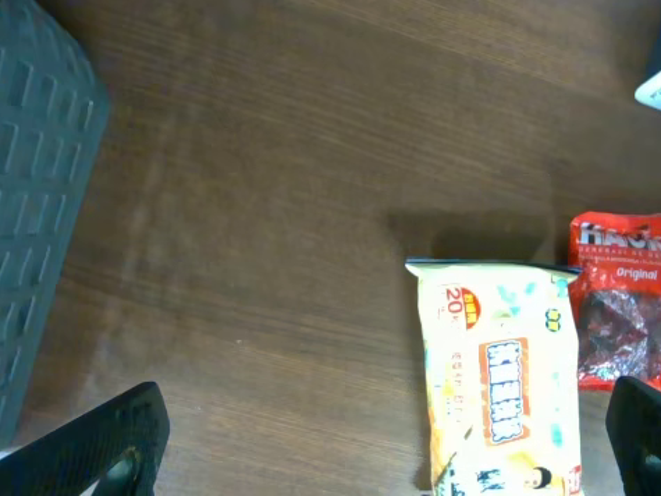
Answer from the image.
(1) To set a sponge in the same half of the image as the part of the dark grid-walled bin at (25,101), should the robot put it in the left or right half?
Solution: left
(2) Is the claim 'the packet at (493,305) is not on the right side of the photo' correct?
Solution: no
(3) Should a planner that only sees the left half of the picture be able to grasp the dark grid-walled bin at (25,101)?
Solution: yes
